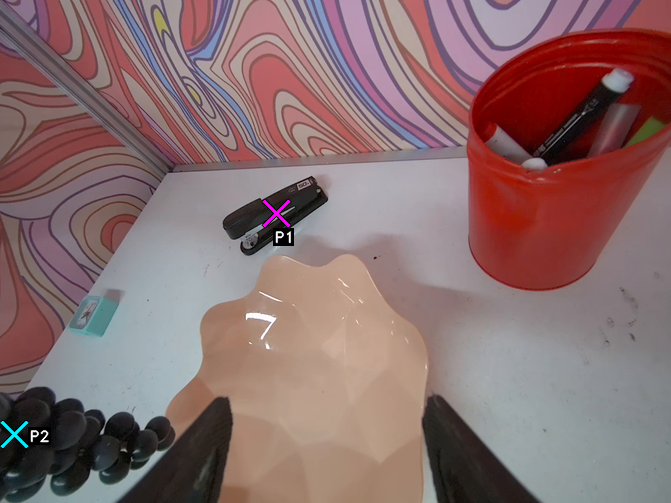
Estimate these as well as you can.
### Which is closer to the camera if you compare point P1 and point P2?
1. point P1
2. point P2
2. point P2

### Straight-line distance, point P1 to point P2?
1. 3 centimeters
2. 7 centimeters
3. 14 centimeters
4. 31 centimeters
4. 31 centimeters

